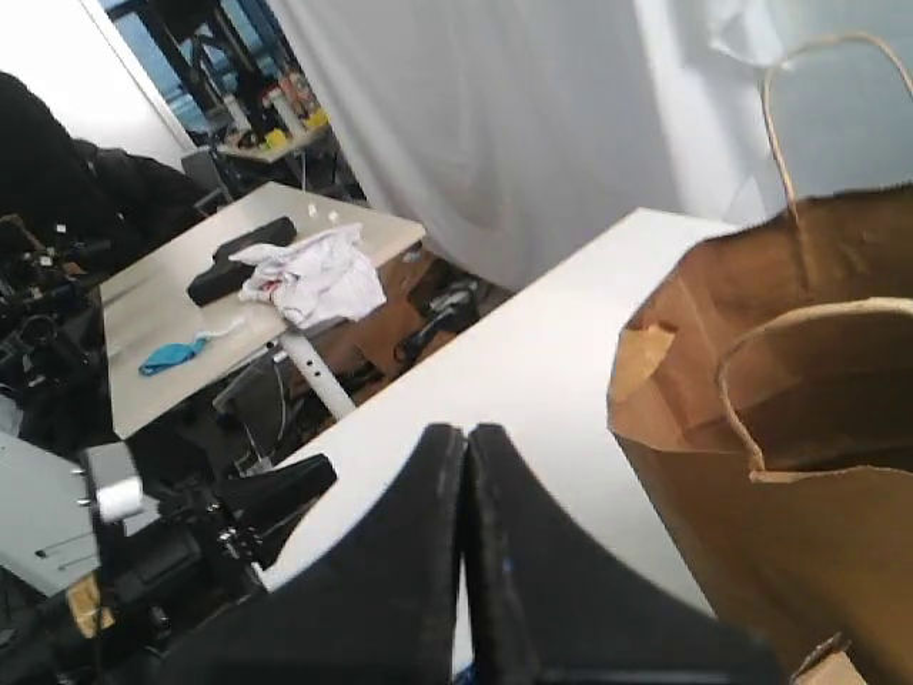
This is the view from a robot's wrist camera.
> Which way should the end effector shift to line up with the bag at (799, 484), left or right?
Right
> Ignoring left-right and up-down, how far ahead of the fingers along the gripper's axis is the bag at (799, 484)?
4 inches
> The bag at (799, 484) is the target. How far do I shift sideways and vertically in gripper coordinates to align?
Right 5 inches, down 3 inches
